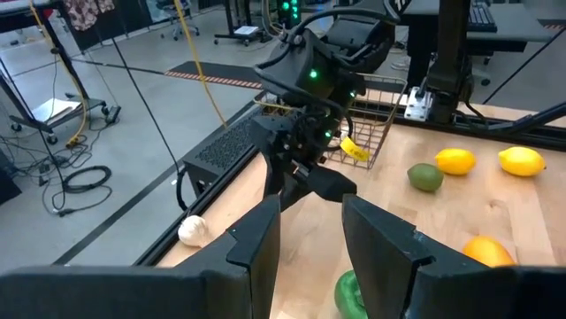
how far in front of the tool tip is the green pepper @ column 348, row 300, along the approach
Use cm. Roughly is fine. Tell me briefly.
14 cm.
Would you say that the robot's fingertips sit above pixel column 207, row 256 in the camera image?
Yes.
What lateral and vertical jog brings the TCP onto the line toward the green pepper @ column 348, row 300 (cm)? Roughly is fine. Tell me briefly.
About 6 cm to the right and 19 cm down.
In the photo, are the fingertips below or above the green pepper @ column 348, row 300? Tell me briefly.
In the photo, the fingertips are above the green pepper @ column 348, row 300.
